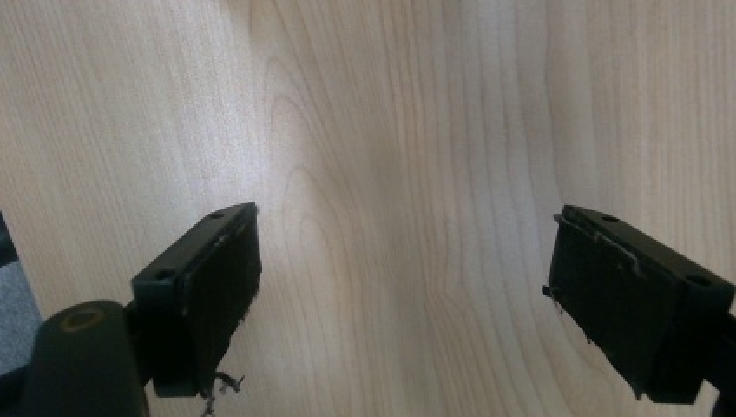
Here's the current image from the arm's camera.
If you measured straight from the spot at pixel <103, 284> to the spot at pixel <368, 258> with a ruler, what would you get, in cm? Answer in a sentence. I'd say 11.7 centimeters.
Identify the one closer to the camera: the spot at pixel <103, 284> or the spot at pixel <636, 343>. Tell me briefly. The spot at pixel <636, 343>, it seems.
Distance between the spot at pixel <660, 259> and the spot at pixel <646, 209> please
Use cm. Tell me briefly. approx 12.7 centimeters
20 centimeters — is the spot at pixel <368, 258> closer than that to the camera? yes
